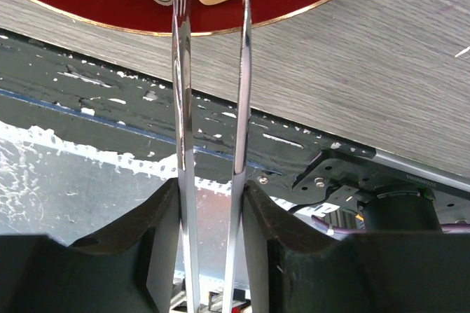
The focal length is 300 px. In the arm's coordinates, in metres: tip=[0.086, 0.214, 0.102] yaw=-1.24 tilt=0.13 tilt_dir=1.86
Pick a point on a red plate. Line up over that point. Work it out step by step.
Red plate: pixel (109, 1)
Spot straight below the gripper: (229, 69)
Gap right in the picture ≈ -0.066 m
Gap up in the picture ≈ 0.051 m
Picture right, in the arm's axes = (cos(yaw), sin(yaw)) = (cos(-1.24), sin(-1.24)) = (0.325, -0.946)
Picture up, in the arm's axes = (-sin(yaw), cos(yaw)) = (0.946, 0.325)
Move = gap right × picture right + gap up × picture up = -0.066 × (0.325, -0.946) + 0.051 × (0.946, 0.325) = (0.027, 0.079) m
New position = tip + move = (0.086, 0.214) + (0.027, 0.079) = (0.113, 0.293) m
Distance to move = √(0.027² + 0.079²) = 0.083 m
Lined up already (within 0.02 m)? 0.083 ≥ 0.02, so no
